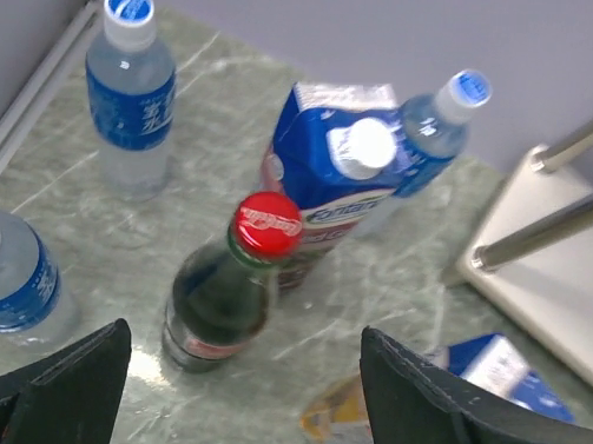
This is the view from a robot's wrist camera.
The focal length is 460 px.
Q1. In 'the red cap at (268, 227) is ___ the camera than the bottle at (129, 60)', which phrase, farther from or closer to, would make the sentence wrong?
A1. farther from

Q2. If the red cap at (268, 227) were in the middle of the frame, which direction, left or right, would the camera turn to put the bottle at (129, 60) there instead?
A2. left

Q3. In a list sorted by decreasing x-coordinate, would an object exactly at the image centre come after or before the bottle at (129, 60)?
A3. before

